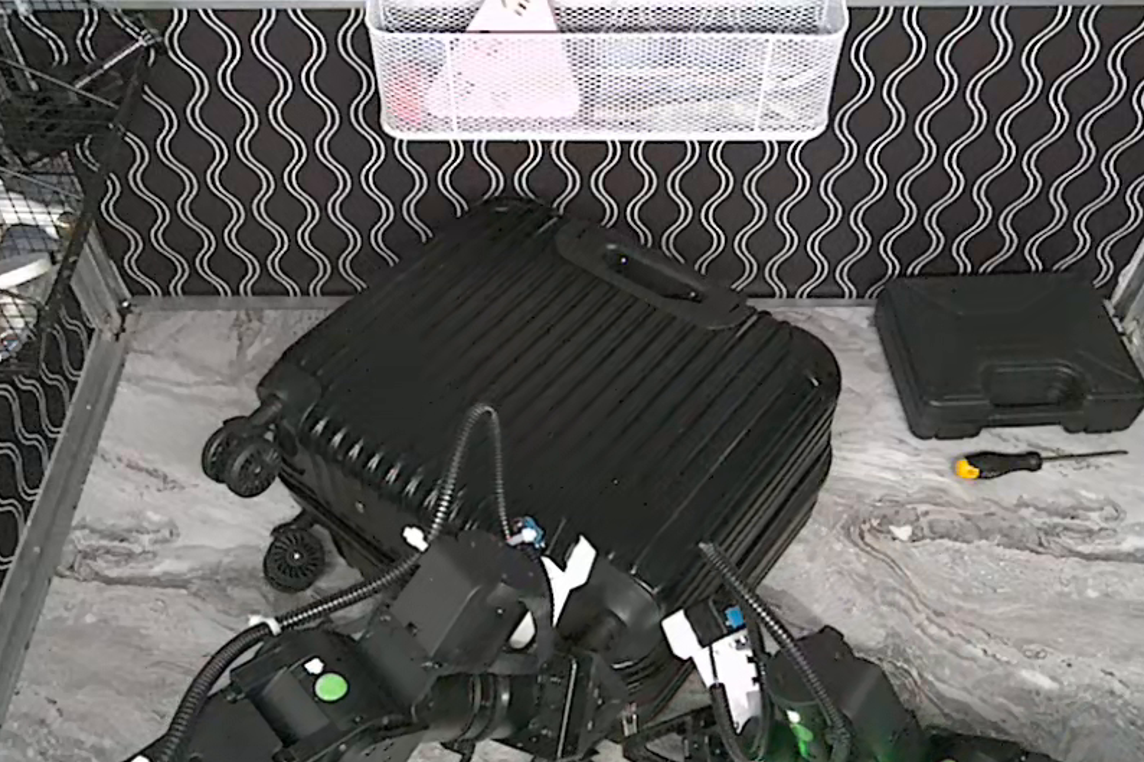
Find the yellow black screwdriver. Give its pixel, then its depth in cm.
(967, 465), 106.4 cm
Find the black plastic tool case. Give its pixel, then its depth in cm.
(961, 353), 111.6 cm
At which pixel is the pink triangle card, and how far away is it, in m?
(512, 62), 0.875 m
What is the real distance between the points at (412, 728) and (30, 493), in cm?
72.4
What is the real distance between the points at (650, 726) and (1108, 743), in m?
0.426
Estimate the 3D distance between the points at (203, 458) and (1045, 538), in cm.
77.9
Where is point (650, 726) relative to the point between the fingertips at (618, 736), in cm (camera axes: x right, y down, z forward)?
2.1, -1.6, -3.0
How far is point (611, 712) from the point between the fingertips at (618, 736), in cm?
8.2
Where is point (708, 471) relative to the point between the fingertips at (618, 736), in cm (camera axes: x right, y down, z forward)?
6.7, -19.6, 0.8
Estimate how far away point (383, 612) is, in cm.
58.6
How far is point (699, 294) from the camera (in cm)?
97.0
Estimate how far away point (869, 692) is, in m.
0.623
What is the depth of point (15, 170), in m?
0.925
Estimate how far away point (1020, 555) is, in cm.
102.3
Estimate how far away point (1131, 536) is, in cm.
103.9
